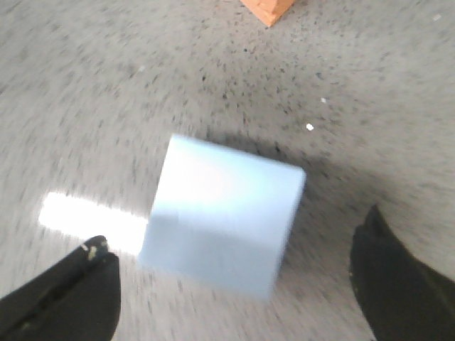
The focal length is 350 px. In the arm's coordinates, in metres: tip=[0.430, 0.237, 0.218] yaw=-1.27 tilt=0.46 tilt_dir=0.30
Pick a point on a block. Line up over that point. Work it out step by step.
Block: pixel (223, 220)
Spot straight below the gripper: (233, 246)
Error right in the picture ≈ -0.004 m
Error up in the picture ≈ 0.011 m
Picture right, in the arm's axes = (cos(yaw), sin(yaw)) = (cos(-1.27), sin(-1.27)) = (0.296, -0.955)
Picture up, in the arm's axes = (-sin(yaw), cos(yaw)) = (0.955, 0.296)
Move = error right × picture right + error up × picture up = -0.004 × (0.296, -0.955) + 0.011 × (0.955, 0.296) = (0.009, 0.007) m
Goal = tip + move = (0.430, 0.237) + (0.009, 0.007) = (0.439, 0.244) m
Distance to move = √(0.009² + 0.007²) = 0.011 m
Lined up before the move (within 0.02 m)? 0.011 < 0.02, so yes
